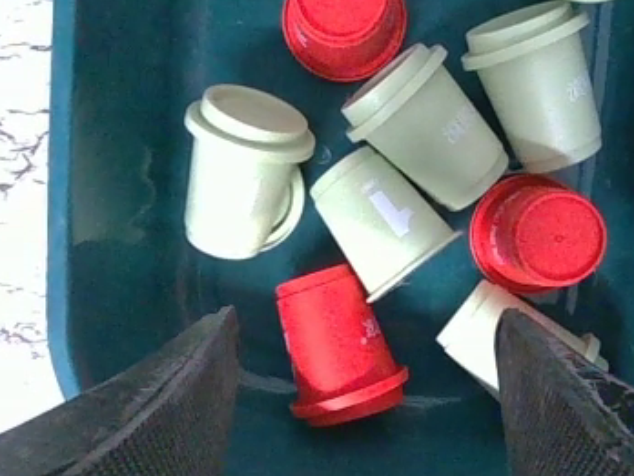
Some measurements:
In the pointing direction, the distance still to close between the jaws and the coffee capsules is 72 millimeters.
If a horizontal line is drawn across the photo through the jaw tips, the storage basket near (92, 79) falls above it.
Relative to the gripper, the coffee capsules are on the right.
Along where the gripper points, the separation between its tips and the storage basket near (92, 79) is 60 millimeters.
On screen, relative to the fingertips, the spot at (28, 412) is lower.
